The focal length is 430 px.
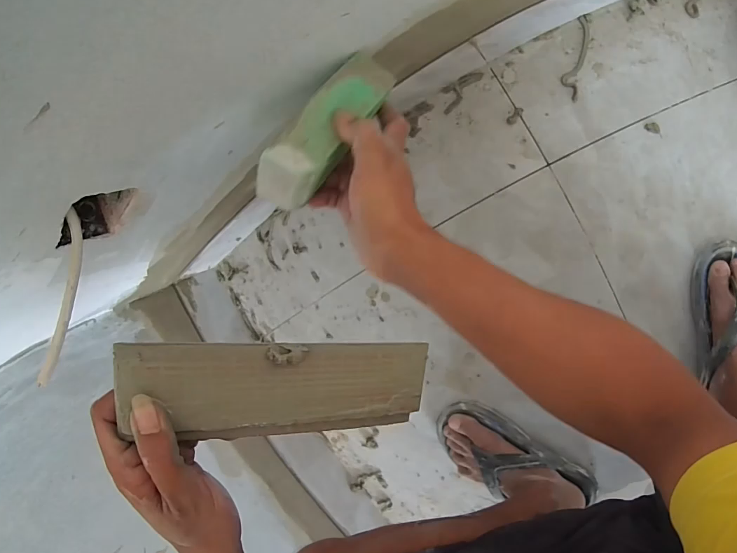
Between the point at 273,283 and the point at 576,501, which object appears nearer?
the point at 576,501

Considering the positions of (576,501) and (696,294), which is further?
(576,501)

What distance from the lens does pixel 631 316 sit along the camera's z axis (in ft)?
1.539

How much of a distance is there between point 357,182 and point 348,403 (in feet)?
0.470

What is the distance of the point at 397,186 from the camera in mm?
280

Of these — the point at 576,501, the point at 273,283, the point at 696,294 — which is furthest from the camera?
the point at 273,283

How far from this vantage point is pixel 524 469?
19.85 inches

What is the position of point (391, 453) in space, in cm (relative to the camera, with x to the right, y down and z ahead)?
(3.1, 28.9, 67.1)

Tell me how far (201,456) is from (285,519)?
0.160 metres

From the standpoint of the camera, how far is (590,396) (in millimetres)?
253

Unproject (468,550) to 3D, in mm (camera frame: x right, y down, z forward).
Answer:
(81, 251, 332)

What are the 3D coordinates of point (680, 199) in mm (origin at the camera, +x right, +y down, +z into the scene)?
(363, -105, 412)

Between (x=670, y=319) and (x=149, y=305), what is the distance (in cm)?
72.3

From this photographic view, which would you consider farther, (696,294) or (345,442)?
(345,442)

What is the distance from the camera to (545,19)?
40.5cm

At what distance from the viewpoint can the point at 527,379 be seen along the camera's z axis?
0.284 meters

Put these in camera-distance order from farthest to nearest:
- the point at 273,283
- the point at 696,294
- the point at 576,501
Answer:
the point at 273,283 → the point at 576,501 → the point at 696,294

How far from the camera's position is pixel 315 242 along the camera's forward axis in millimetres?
632

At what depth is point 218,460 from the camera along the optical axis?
0.554 metres

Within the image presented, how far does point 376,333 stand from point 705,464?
0.490 m

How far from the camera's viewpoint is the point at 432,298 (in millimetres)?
292

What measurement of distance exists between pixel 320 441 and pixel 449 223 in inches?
17.33

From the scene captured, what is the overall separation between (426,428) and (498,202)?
0.354 m
